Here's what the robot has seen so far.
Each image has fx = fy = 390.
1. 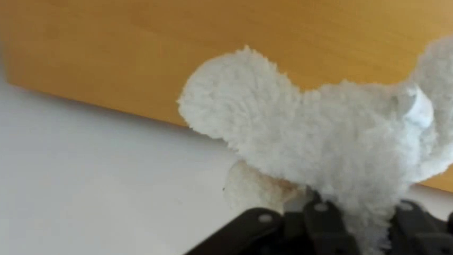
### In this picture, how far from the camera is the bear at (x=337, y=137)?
around 125 mm

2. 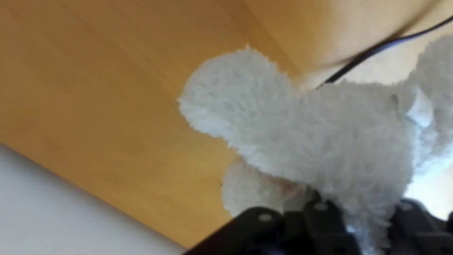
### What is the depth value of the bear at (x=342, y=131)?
around 131 mm

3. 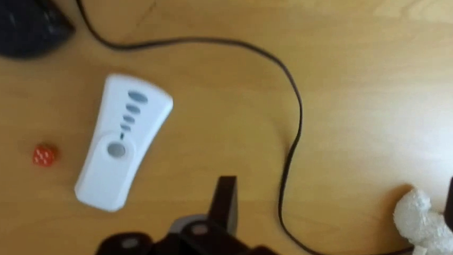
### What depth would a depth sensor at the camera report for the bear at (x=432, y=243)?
around 397 mm

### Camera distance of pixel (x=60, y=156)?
around 399 mm

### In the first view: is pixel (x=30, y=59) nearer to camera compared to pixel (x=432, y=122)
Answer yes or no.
no

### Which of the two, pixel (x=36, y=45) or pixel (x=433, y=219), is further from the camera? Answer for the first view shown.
pixel (x=36, y=45)

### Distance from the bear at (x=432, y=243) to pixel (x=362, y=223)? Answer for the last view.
around 79 mm

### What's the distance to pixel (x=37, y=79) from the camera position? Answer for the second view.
around 285 mm

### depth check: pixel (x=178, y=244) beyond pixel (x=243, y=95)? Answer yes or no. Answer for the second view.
yes

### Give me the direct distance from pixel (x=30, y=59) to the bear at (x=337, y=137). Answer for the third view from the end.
around 335 mm

